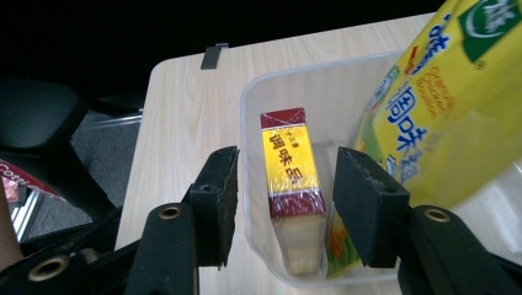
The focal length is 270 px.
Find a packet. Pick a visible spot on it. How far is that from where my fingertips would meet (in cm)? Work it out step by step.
Where the fingertips would meet: at (282, 163), depth ~ 11.2 cm
Packet: at (296, 199), depth ~ 11.2 cm
Ahead = object depth - fingertip depth = 11.2 - 11.2 = 0.0 cm
Right of the fingertips ~ 0.6 cm
Down from the fingertips ~ 1.5 cm
Total distance = sqrt(ahead**2 + right**2 + down**2) = sqrt(0.0**2 + 0.6**2 + 1.5**2) = 1.6 cm
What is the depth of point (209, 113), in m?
0.317
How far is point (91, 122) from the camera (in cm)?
124.8
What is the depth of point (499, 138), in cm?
9.3
